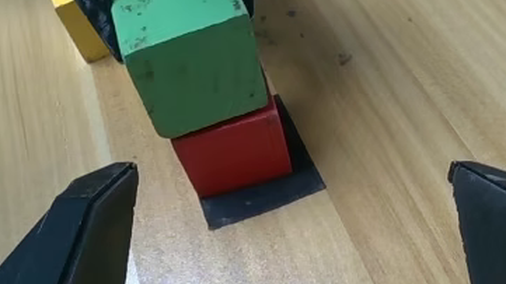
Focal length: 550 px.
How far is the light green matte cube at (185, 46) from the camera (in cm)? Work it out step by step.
Actual span ≈ 4.0 cm
Endpoints: (127, 66), (251, 25)
Span in pixels = √((251 − 127)² + (66 − 25)²) = 131 px
Depth = focal length × actual span / span in pixels = 550 × 4.0 / 131 = 16.8 cm
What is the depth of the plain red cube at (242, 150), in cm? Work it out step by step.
Actual span ≈ 4.0 cm
Endpoints: (188, 174), (283, 133)
Span in pixels = √((283 − 188)² + (174 − 133)²) = 103 px
Depth = focal length × actual span / span in pixels = 550 × 4.0 / 103 = 21.4 cm
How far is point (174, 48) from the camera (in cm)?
16.9
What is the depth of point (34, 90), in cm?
28.2
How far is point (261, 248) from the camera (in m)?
0.207
